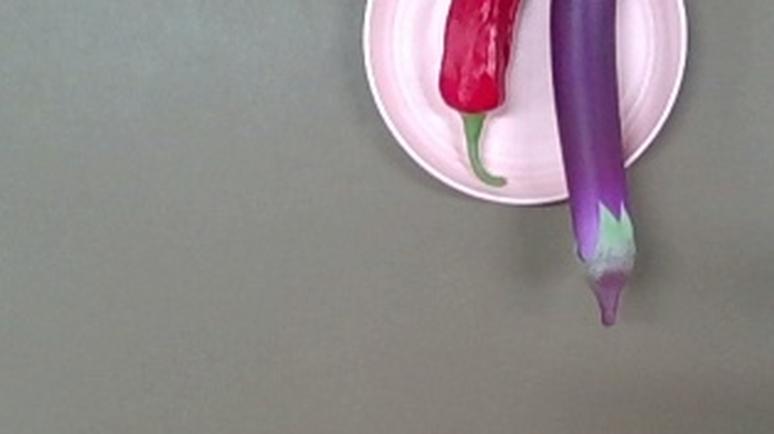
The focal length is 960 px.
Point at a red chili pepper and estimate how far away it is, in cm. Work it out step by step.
Pixel: (479, 40)
Endpoints: (447, 30), (511, 39)
Span in pixels = √((511 - 447)² + (39 - 30)²) = 65 px
Real span ≈ 3.9 cm
Distance from the camera = focal length × real span / span in pixels = 960 × 3.9 / 65 = 57.6 cm
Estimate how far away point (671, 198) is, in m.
0.630
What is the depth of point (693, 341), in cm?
64.8
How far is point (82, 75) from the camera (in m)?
0.608
